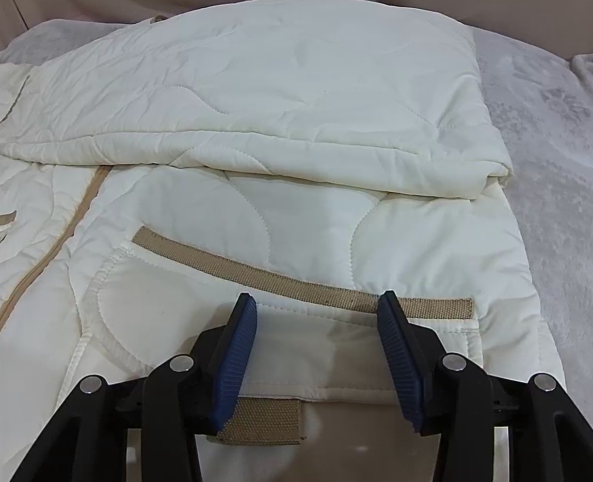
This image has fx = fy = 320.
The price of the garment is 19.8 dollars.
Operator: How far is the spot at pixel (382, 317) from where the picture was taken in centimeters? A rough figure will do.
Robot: 10 centimetres.
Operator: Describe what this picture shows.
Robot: A two-fingered gripper is held over a cream quilted garment with brown trim, which lies on a grey surface.
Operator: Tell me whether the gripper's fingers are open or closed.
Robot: The gripper's fingers are open.
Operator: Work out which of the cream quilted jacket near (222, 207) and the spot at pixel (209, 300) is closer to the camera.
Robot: The spot at pixel (209, 300).
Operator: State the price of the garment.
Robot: The garment costs 19.8 dollars.
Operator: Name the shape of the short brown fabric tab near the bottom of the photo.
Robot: Roughly rectangular
